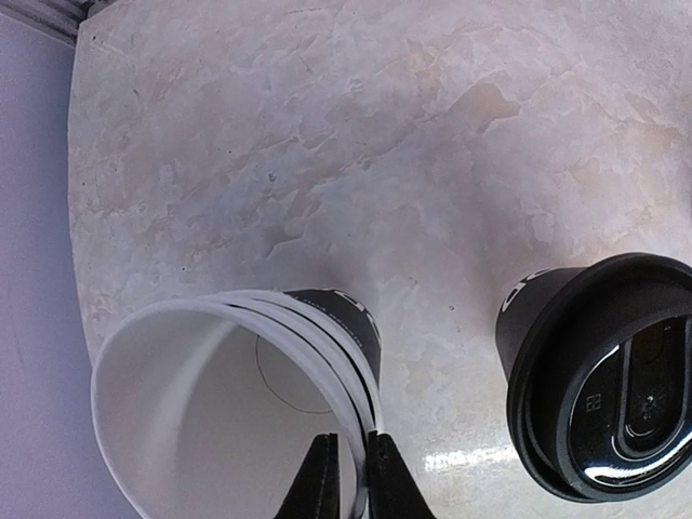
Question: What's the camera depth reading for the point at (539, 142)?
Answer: I'd estimate 19.8 centimetres.

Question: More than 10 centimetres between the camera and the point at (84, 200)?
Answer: yes

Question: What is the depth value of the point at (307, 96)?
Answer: It's roughly 22.3 centimetres from the lens.

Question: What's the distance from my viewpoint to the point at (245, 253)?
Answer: The point at (245, 253) sits about 23.6 centimetres away.

